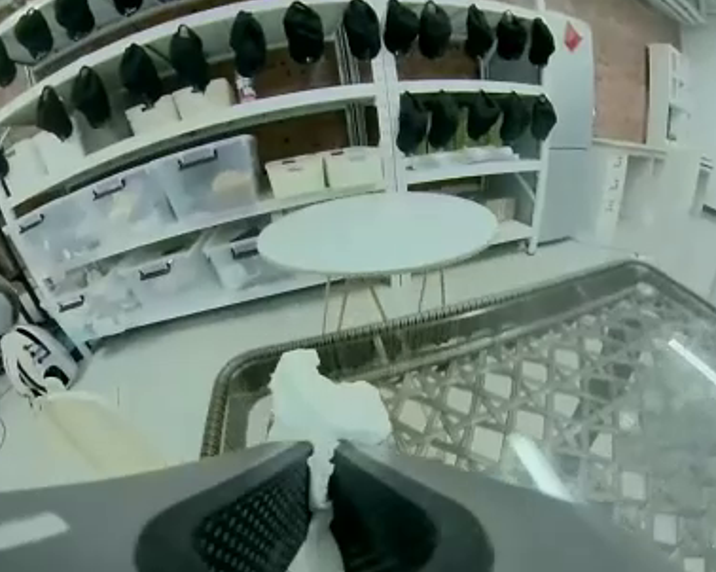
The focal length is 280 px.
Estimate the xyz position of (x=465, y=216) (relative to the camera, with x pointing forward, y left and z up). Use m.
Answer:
(0.569, -0.219, 0.142)

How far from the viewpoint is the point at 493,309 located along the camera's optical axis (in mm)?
329

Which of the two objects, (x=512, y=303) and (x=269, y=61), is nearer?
(x=512, y=303)

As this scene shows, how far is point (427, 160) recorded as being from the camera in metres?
1.469

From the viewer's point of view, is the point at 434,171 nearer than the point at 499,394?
No

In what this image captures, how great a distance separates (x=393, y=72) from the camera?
1120 mm

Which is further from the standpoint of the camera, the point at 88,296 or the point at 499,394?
the point at 88,296

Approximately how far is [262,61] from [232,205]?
61.8cm

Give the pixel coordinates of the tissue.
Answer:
(317, 400)

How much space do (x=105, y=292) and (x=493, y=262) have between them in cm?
225.4

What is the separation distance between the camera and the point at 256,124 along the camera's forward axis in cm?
159.7

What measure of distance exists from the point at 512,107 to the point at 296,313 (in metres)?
1.567

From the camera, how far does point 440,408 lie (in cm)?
23.0

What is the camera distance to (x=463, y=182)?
195.2 cm

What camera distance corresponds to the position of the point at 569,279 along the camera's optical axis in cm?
35.8

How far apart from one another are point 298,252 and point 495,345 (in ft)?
1.103

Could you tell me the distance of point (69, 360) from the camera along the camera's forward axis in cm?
111.2

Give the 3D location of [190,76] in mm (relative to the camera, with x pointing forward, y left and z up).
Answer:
(883, 636, 844)
